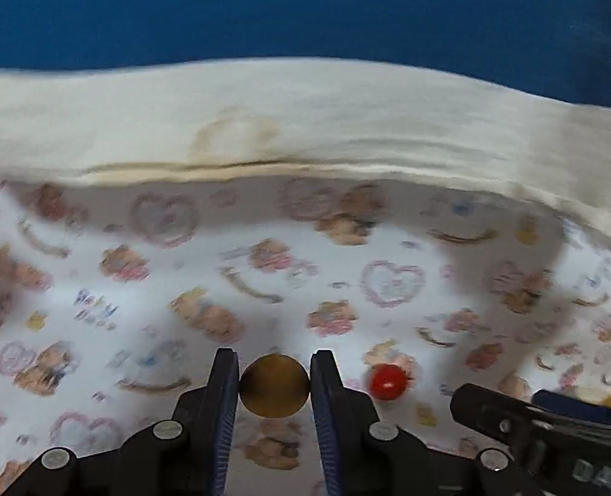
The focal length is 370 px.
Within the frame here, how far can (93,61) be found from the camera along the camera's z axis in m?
0.10

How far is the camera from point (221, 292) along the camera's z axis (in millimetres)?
218

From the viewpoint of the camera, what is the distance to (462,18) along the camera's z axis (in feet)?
0.35

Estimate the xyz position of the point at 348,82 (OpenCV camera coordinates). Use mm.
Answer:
(15, -55, 115)

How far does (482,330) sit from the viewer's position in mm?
233

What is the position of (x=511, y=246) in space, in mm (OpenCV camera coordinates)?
(121, -2, 195)

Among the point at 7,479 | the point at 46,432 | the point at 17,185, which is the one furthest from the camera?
the point at 17,185

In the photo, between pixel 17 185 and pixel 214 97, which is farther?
pixel 17 185

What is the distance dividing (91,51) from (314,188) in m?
0.12

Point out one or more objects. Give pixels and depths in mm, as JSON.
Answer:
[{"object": "small brownish-yellow round fruit", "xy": [275, 386], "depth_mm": 118}]

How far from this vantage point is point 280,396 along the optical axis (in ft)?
0.39

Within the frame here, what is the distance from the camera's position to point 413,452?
0.07m

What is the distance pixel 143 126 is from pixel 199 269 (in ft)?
0.35

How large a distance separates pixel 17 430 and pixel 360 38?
222 mm

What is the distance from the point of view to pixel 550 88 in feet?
0.38

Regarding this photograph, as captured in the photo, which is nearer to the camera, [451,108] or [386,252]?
[451,108]

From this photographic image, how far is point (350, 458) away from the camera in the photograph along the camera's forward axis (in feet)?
0.23

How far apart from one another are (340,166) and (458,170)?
0.05m
